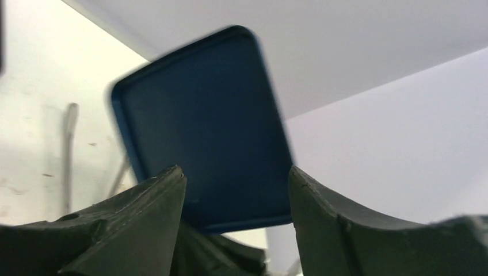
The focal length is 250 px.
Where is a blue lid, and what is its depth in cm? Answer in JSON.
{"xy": [195, 110], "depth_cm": 24.6}
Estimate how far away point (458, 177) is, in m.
0.704
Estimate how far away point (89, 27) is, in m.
0.530
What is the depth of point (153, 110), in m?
0.265
